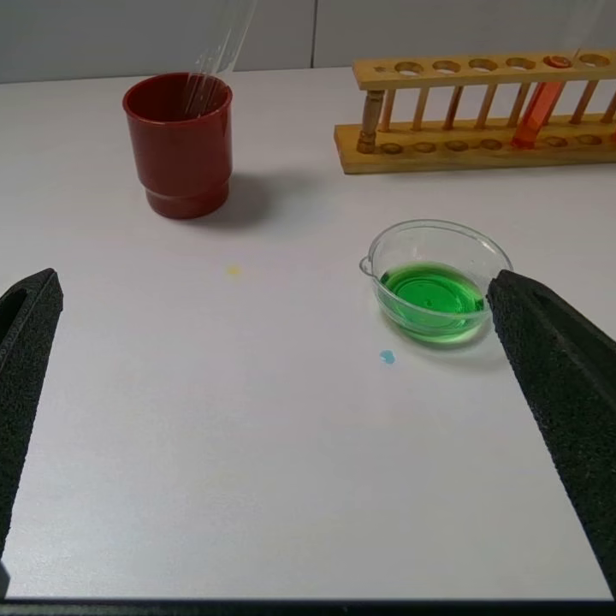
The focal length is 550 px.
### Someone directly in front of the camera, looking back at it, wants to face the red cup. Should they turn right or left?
right

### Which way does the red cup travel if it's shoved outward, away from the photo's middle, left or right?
left

